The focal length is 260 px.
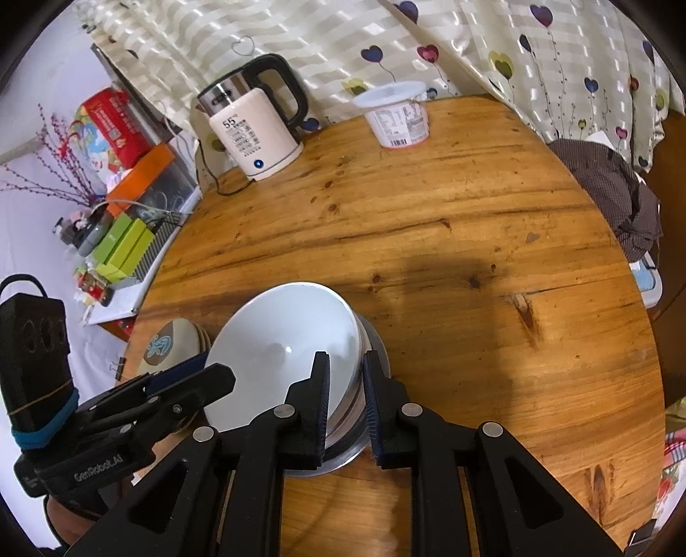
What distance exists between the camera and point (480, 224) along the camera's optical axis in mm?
230

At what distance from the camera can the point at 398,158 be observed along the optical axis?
1.143 ft

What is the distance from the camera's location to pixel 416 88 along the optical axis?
28.5cm

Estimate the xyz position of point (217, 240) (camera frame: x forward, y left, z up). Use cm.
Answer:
(43.2, 22.6, 9.2)

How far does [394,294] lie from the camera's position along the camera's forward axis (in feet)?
0.751

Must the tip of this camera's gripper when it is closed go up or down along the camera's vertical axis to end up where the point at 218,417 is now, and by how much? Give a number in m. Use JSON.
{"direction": "down", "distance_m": 0.043}

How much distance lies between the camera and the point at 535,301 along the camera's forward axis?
16.9cm

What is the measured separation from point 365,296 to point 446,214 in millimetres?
124

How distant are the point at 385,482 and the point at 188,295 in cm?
38.4

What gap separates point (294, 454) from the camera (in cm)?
6.4

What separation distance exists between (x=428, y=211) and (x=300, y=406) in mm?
248

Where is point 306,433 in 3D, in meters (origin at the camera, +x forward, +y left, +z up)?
(0.072, 0.011, -0.043)

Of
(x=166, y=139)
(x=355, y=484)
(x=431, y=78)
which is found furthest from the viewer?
(x=166, y=139)

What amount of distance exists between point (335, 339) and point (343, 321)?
1.5 centimetres

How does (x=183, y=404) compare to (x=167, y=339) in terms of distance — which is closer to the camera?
(x=183, y=404)

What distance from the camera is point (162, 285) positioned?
451mm

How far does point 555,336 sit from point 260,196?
0.486 m

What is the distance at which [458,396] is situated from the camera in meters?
0.161

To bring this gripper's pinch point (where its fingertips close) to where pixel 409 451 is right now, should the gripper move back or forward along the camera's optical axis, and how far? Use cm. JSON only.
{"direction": "back", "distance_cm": 6.4}

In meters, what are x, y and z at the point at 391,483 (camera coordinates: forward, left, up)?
(0.144, -0.033, -0.132)

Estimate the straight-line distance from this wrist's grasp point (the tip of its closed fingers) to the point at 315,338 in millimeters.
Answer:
51

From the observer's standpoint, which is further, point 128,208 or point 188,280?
point 128,208

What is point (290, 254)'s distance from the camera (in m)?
0.317

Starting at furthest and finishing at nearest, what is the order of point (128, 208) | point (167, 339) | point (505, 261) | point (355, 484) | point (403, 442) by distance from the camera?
point (128, 208) → point (167, 339) → point (505, 261) → point (355, 484) → point (403, 442)

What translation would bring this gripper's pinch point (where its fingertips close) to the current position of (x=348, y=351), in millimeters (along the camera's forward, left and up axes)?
(22, -2, 1)

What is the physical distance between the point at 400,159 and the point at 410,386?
311 mm

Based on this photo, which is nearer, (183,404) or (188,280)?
(183,404)
